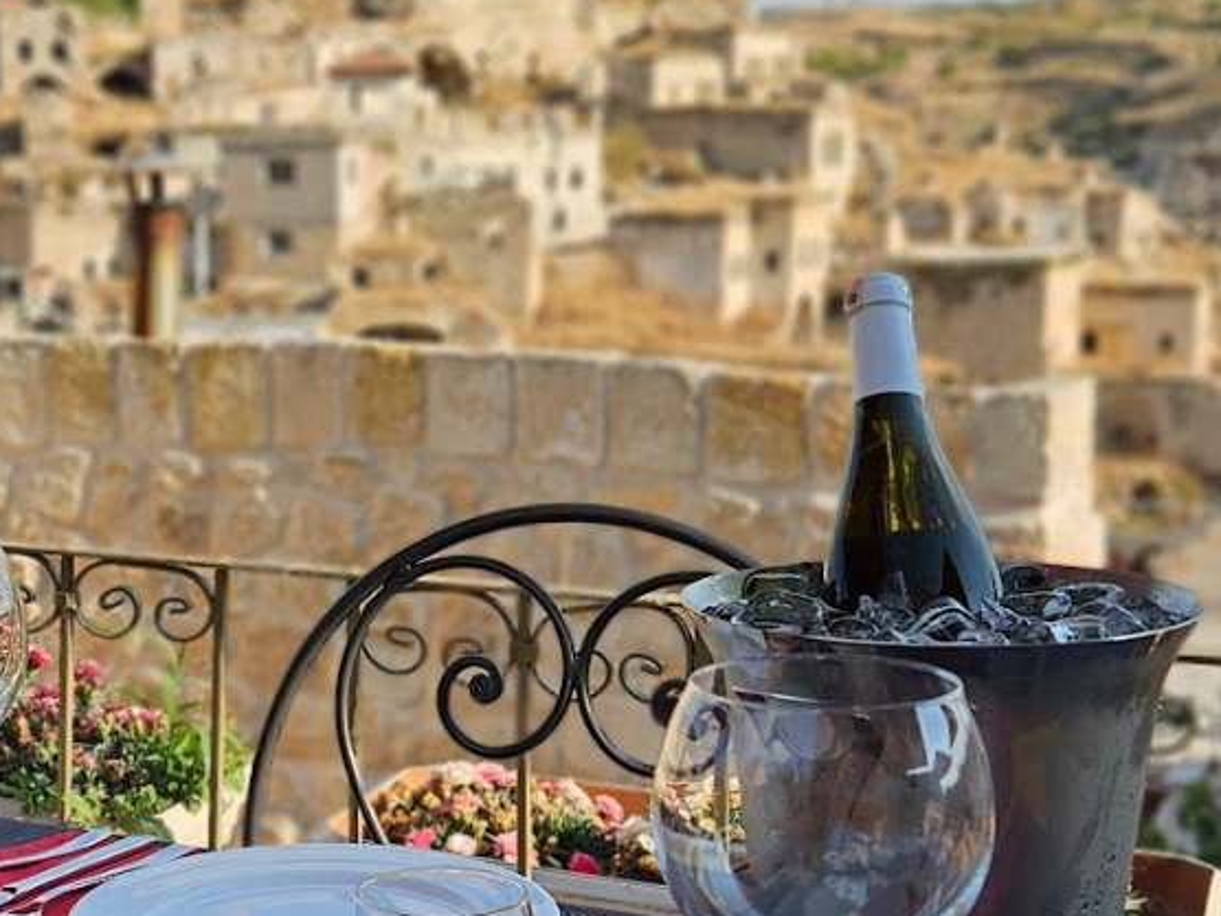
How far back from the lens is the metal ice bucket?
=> 40.5 inches.
